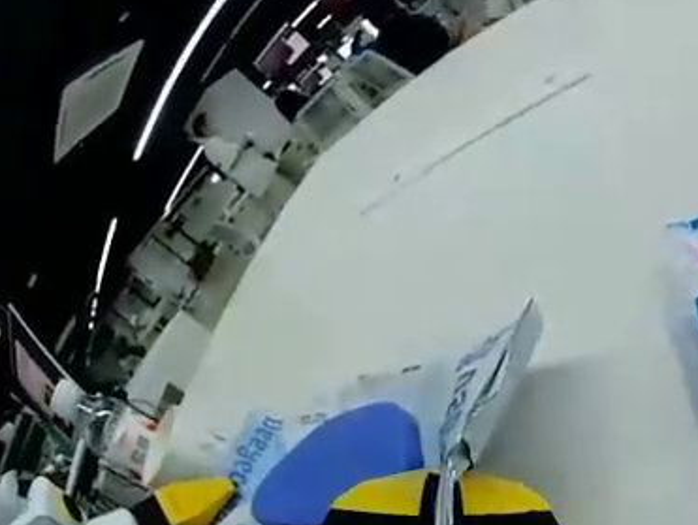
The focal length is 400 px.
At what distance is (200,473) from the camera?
234mm

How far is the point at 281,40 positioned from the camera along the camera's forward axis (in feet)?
10.333

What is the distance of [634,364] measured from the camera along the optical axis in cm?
11.1

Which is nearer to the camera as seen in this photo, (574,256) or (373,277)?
(574,256)

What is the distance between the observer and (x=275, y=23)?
15.441 ft

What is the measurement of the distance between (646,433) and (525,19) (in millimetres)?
733

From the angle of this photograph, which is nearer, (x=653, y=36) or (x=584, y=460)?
(x=584, y=460)

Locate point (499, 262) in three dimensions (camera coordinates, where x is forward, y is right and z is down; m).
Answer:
(0.213, 0.084, -0.001)

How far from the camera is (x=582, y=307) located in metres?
0.147

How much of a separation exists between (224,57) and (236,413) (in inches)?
220.67

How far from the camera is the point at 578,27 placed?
366mm

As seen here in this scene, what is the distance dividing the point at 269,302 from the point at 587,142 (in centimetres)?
44.4

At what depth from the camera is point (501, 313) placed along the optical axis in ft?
0.611

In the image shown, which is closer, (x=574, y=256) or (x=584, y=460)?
(x=584, y=460)

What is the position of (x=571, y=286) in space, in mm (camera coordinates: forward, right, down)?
(160, 100, 10)

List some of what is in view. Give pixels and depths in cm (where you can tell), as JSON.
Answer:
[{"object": "flat blue-and-white packet", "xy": [350, 450]}, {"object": "white table", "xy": [569, 177], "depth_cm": 20.9}]

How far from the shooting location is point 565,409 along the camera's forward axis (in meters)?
0.124

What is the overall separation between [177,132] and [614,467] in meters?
5.738
